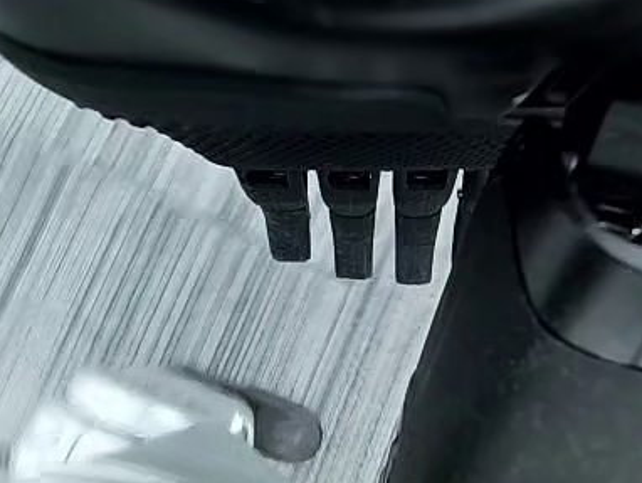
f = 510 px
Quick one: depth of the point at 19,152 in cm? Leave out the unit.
59.8
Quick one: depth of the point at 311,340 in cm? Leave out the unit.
60.1
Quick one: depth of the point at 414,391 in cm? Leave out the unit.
8.5
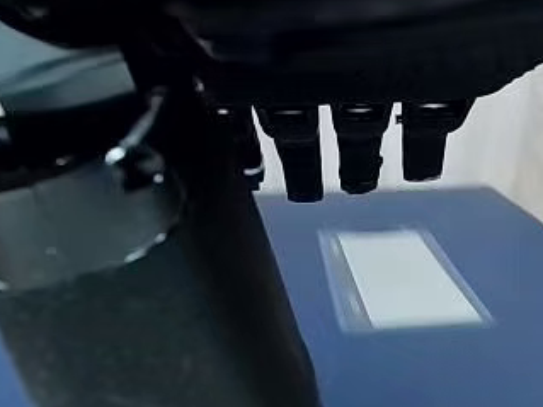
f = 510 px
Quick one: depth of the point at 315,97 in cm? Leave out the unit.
7.3
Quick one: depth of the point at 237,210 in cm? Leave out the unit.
6.2
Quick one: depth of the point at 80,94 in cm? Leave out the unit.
5.6
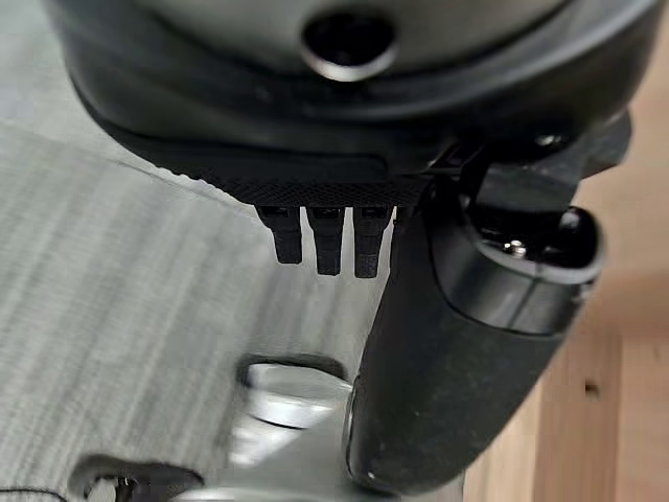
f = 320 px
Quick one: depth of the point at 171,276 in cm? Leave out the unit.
55.6
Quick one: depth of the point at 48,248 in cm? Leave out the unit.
51.5
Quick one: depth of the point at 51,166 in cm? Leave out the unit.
53.9
